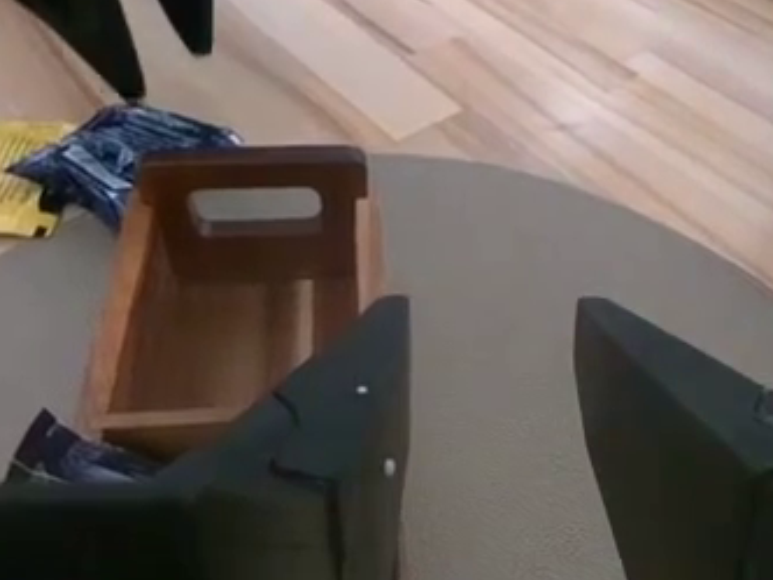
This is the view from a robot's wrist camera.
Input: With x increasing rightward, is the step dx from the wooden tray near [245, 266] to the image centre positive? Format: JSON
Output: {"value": "yes"}
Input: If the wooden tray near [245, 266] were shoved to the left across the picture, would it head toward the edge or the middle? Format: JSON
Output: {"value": "the edge"}
